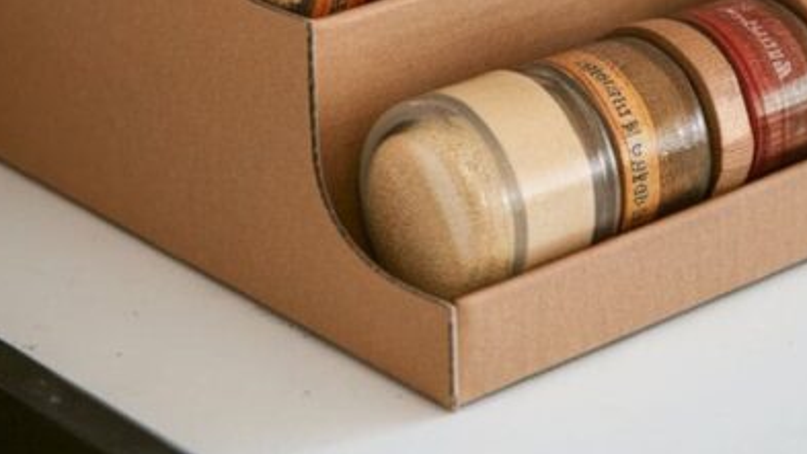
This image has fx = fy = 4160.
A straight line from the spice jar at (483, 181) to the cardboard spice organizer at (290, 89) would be 0.07 metres long.
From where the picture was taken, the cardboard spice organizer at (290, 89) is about 1.29 metres away.
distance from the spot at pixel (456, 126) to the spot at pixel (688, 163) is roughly 0.08 metres
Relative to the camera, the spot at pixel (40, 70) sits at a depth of 1.40 metres.
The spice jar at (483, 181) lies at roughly 1.27 metres from the camera.
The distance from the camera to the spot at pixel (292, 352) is 1.31 metres.
